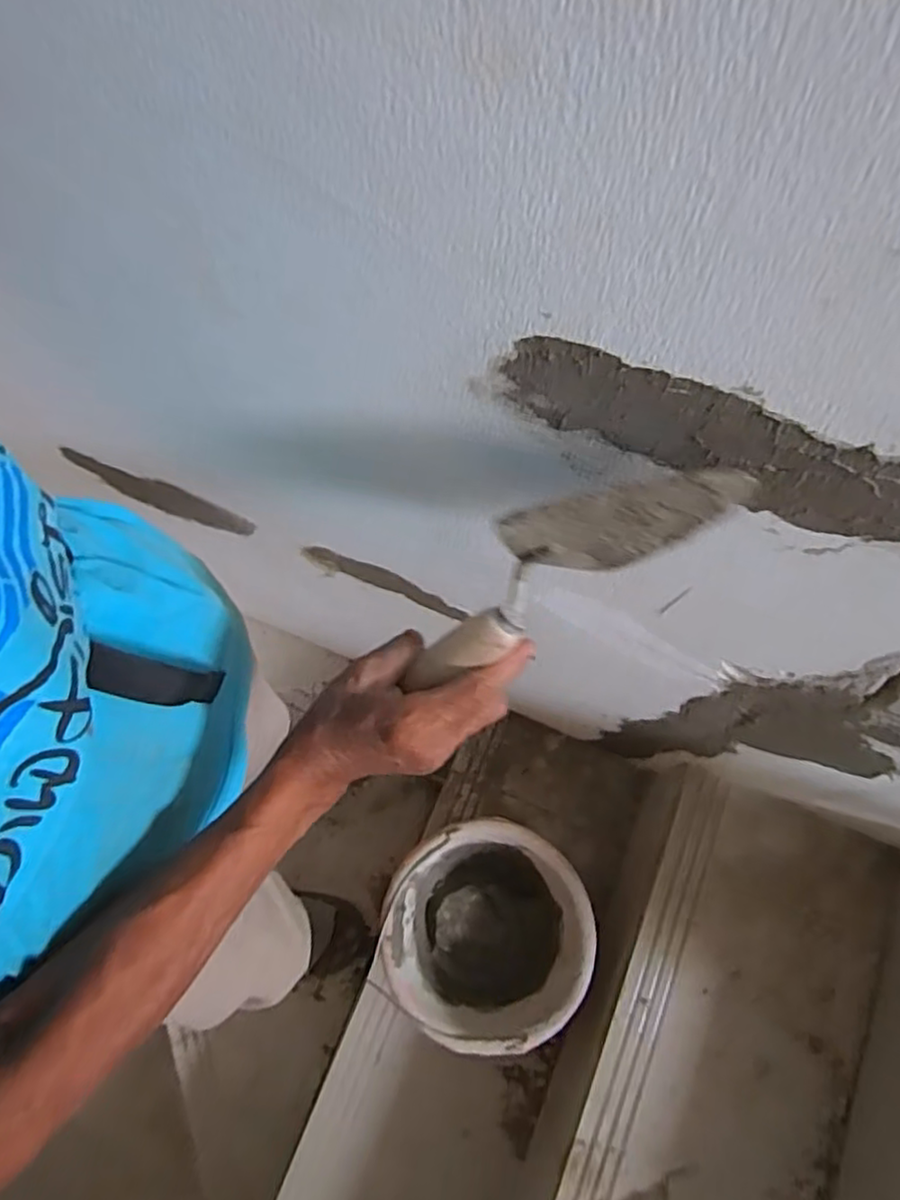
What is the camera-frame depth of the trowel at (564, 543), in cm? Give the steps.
Edges: (402, 689), (746, 473)
True size parallel to the image plane: about 21.9 cm
Size in pixels = sqrt((746 - 402)^2 + (689 - 473)^2) = 406 px
Focal length: about 680 px
Distance from the camera = focal length * true size / size in pixels = 680 * 21.9 / 406 = 36.7 cm
